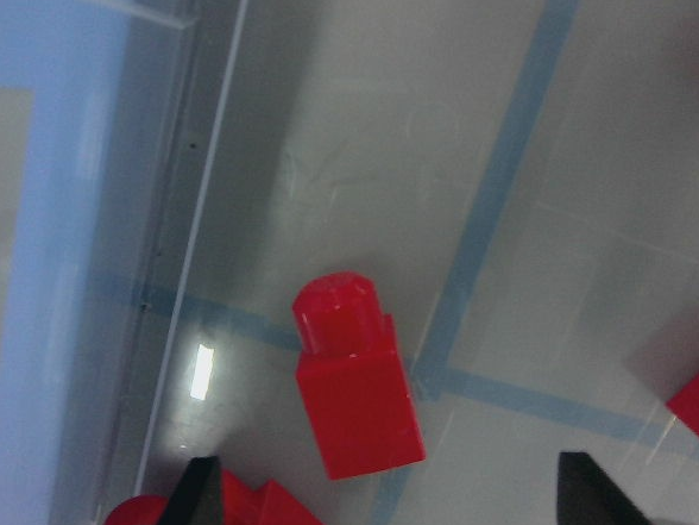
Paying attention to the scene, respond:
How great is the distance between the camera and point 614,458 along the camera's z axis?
8.33 inches

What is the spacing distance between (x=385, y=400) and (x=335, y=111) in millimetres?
92

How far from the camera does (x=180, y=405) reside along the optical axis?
20.7 cm

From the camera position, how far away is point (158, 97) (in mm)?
172

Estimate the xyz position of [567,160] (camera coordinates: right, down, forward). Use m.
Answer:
(0.071, -0.033, 0.182)

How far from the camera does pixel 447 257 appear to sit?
0.626 ft

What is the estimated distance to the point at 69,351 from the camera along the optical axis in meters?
0.172

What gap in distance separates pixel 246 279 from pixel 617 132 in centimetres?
13.2

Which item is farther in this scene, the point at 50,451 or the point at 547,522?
the point at 547,522

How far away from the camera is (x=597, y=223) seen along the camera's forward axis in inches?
7.37

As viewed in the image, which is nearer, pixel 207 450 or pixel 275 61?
pixel 275 61

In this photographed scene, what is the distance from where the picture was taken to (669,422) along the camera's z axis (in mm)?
207

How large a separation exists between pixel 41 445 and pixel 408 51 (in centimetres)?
17.0

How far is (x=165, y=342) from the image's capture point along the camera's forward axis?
0.200 m

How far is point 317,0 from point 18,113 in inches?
3.63

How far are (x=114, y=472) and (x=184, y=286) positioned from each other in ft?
0.277

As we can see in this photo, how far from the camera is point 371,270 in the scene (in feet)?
0.632

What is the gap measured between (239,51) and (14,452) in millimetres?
139

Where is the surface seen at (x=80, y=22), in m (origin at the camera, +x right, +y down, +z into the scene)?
(-0.066, -0.059, 0.134)

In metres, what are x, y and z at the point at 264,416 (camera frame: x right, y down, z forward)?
(-0.032, 0.058, 0.208)
